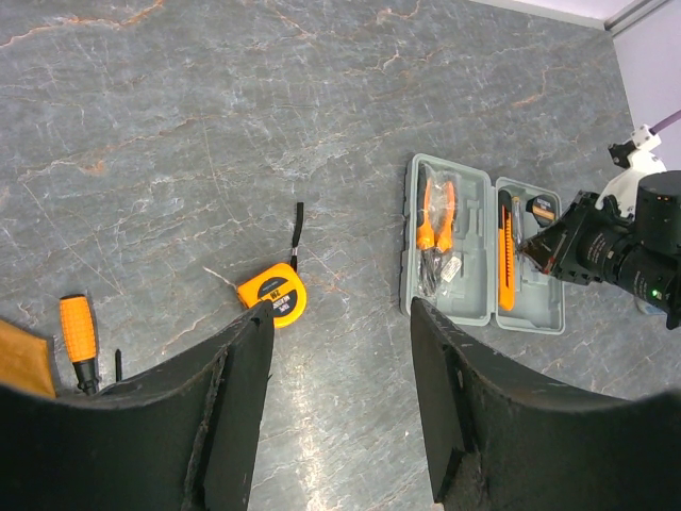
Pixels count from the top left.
What's the extra depth of pixel (466, 297) beyond pixel (76, 77)? From the camera, pixel (466, 297) is more distant than pixel (76, 77) by 12.7 centimeters.
What's the extra depth of pixel (341, 104) beyond pixel (83, 95)? From the camera, pixel (341, 104) is more distant than pixel (83, 95) by 11.2 centimeters.
What's the extra depth of pixel (615, 67) beyond pixel (365, 79)? From the camera, pixel (615, 67) is more distant than pixel (365, 79) by 22.9 centimeters.
Give the depth of pixel (40, 361) relative to the camera. Pixel (40, 361) has a depth from the camera of 33.0 centimeters.
What's the straight distance from pixel (76, 77) over to pixel (365, 79)? Between pixel (76, 77) and pixel (365, 79), the distance is 31.5 centimeters.
Tell me the distance between pixel (341, 104) and pixel (466, 297). As the crow flies, pixel (341, 104) to pixel (466, 297) is 28.2 centimeters.
